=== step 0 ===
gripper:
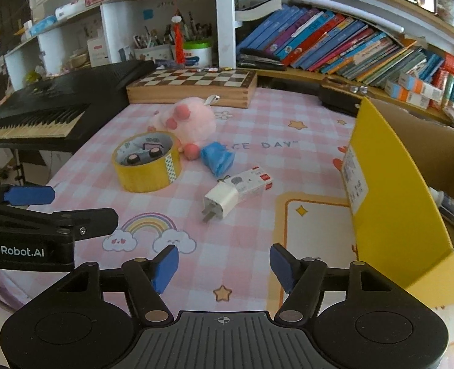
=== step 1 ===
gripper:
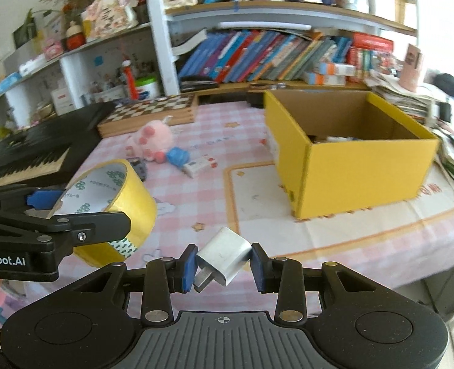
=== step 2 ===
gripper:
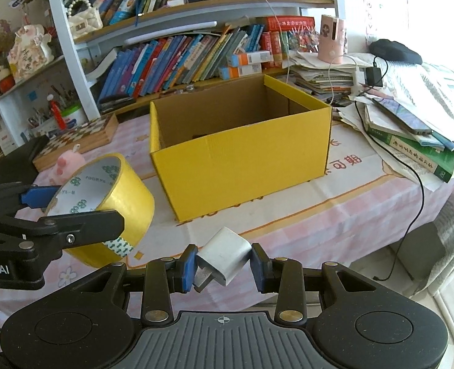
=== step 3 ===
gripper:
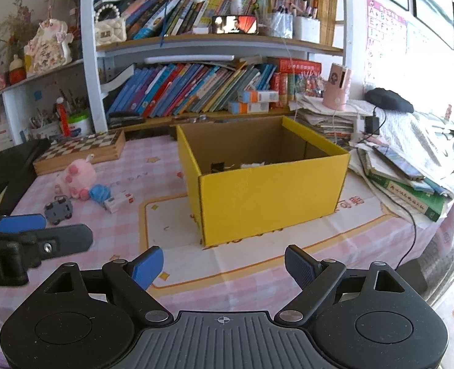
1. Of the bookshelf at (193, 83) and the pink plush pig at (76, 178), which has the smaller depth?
pink plush pig
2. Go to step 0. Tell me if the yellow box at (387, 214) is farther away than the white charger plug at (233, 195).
no
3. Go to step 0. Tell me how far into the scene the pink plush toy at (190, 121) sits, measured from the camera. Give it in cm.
29.5
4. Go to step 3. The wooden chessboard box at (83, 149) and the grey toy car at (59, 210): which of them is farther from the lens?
wooden chessboard box
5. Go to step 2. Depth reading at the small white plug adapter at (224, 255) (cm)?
12.3
